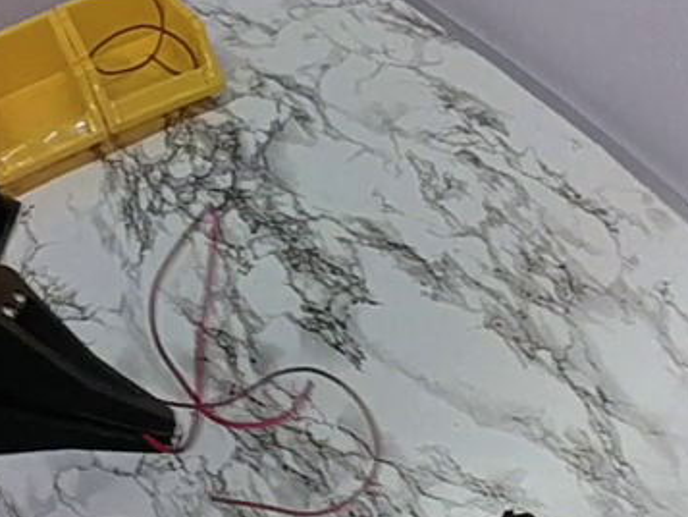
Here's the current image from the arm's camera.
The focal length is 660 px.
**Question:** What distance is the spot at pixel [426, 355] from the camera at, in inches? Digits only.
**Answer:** 18.8

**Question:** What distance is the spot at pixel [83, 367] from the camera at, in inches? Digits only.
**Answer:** 7.9

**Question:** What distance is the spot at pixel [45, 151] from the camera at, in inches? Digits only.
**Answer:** 22.0

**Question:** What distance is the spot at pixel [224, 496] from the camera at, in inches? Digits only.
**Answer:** 16.4

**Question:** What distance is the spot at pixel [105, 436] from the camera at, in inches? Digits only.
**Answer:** 7.3

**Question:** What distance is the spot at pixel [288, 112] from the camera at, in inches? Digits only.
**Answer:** 24.9

